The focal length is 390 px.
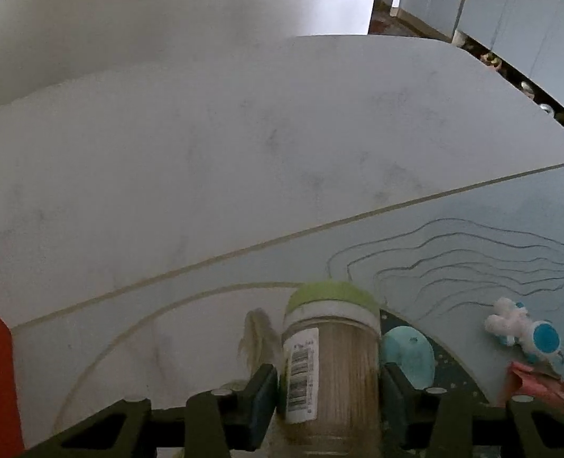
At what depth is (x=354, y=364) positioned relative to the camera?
131 millimetres

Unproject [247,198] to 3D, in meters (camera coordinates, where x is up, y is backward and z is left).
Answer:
(0.021, -0.264, 0.023)

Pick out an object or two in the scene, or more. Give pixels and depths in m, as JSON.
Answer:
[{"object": "bench", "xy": [201, 165], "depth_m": 0.285}, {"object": "pale green lid", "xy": [333, 297], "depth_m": 0.155}]

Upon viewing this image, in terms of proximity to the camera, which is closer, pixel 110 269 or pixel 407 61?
pixel 110 269

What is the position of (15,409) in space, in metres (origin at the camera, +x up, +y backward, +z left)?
(-0.089, -0.162, 0.149)

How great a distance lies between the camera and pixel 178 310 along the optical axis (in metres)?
0.21

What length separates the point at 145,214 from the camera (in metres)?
0.25

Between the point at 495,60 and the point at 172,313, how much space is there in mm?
2457

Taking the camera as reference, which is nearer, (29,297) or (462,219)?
(29,297)

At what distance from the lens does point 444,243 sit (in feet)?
0.80

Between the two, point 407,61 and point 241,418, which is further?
point 407,61

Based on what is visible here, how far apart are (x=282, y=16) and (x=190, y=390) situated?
1118mm

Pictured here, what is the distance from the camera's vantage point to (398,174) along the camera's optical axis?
286mm

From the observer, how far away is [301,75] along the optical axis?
377 millimetres

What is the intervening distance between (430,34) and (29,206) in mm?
2762

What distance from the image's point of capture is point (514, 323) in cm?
19.5

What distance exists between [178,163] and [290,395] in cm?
20.7

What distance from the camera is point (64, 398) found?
0.17 meters
